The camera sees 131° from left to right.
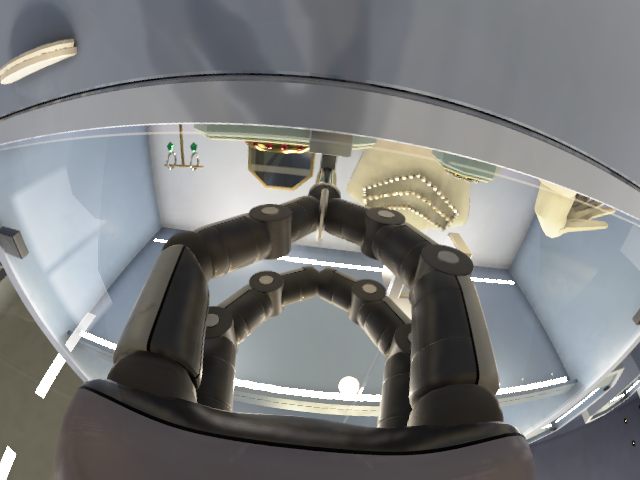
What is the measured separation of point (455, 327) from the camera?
0.053 meters

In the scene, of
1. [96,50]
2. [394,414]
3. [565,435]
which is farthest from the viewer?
[565,435]

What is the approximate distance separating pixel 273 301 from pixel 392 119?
98 mm

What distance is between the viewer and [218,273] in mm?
86

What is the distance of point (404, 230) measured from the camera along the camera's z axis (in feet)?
0.310

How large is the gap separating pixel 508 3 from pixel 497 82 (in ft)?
0.141

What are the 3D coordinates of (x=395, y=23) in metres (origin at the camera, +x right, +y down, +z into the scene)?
(0.032, -0.091, 0.091)

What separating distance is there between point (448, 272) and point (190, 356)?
0.068m

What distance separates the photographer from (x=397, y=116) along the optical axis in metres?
0.114

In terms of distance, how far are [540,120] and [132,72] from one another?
0.212 metres

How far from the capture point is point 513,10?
0.251 ft

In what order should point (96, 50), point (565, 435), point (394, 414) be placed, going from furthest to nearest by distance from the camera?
1. point (565, 435)
2. point (96, 50)
3. point (394, 414)

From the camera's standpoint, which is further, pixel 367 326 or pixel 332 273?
pixel 332 273

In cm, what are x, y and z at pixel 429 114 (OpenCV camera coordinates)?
(5.0, -5.7, 11.2)

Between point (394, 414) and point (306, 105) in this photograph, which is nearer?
point (394, 414)

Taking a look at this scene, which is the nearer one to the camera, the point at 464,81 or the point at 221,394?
the point at 221,394

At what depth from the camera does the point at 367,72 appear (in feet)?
0.342

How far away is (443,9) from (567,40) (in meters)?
0.075

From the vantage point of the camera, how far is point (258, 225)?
0.094 m

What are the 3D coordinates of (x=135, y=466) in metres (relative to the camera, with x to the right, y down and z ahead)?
(-0.022, 0.027, 0.021)

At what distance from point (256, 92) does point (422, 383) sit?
124mm

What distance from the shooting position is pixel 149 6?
3.33 inches

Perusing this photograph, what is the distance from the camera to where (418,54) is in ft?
0.319
